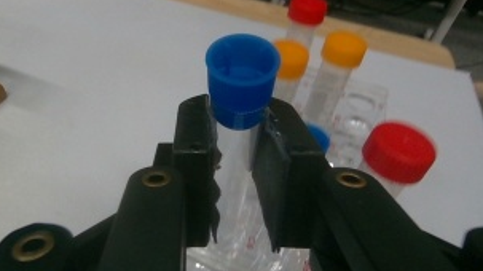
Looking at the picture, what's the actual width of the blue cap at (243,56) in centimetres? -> 1.3 centimeters
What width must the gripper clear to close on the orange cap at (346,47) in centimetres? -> 1.8 centimeters
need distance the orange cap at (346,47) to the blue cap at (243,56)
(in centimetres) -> 12.2 centimeters
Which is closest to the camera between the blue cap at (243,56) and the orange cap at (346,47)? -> the blue cap
